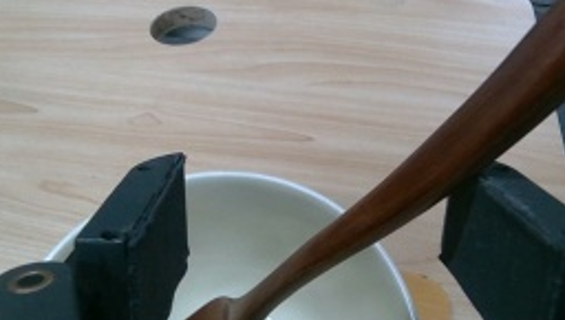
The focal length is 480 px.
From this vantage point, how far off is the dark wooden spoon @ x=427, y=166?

Looks like 3.3 in.

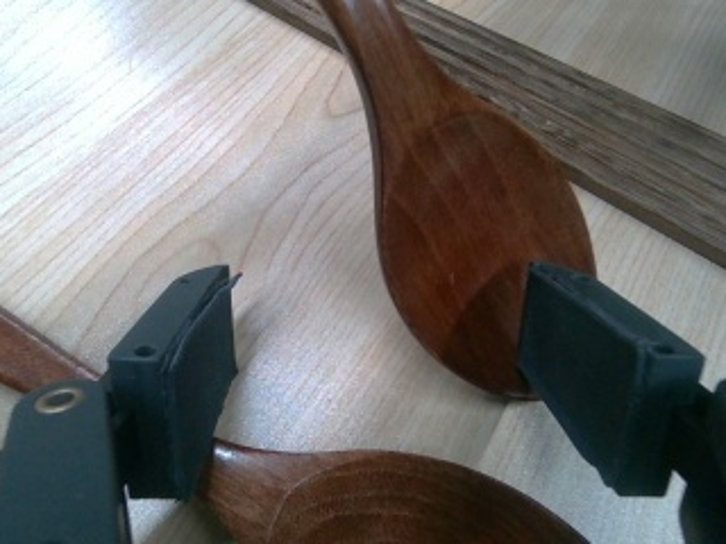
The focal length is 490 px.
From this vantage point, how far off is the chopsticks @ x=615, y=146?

Looks like 5.8 in.

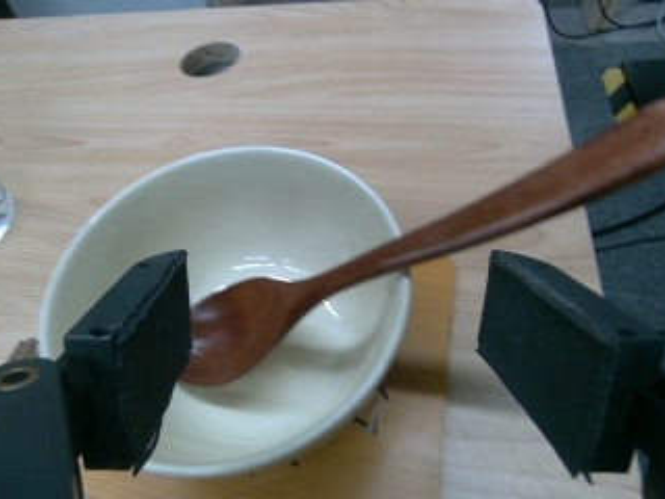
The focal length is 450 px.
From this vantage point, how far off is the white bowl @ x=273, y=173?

Looks like 7.2 in.

